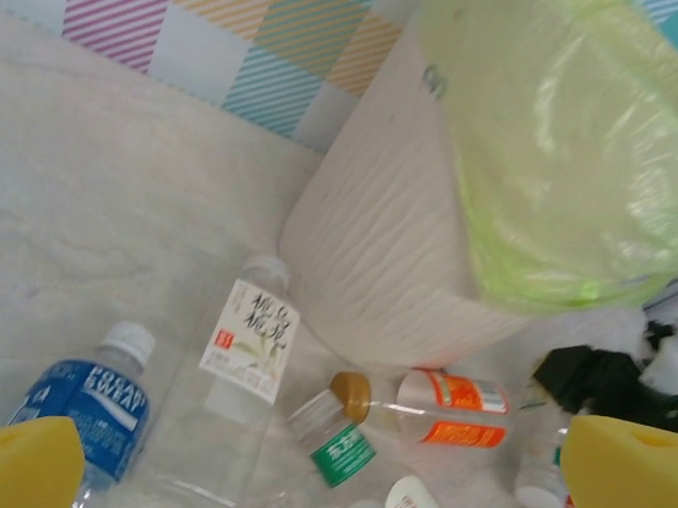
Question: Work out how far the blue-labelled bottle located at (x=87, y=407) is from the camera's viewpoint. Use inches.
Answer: ~9.5 in

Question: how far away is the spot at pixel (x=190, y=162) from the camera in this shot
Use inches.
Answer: ~18.3 in

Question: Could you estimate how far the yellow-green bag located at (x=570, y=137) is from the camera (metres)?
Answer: ~0.232 m

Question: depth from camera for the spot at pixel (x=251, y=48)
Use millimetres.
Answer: ~503 mm

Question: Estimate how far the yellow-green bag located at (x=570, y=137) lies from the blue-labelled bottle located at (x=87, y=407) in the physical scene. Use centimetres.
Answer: ~27.5 cm

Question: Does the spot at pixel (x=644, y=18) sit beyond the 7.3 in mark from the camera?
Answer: Yes

